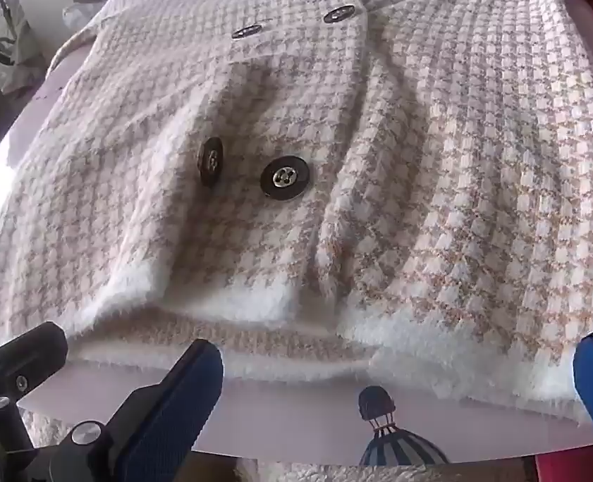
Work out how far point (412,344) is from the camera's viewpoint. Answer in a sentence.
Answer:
That's 0.170 metres.
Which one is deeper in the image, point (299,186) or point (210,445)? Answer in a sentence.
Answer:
The more distant is point (299,186).
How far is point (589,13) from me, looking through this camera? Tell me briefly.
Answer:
Close to 0.289 metres.
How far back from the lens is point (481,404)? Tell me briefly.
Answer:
Depth: 0.158 metres.
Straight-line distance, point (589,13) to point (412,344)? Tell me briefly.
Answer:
0.353 metres
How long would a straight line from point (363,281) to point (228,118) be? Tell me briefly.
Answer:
approx 0.129 metres
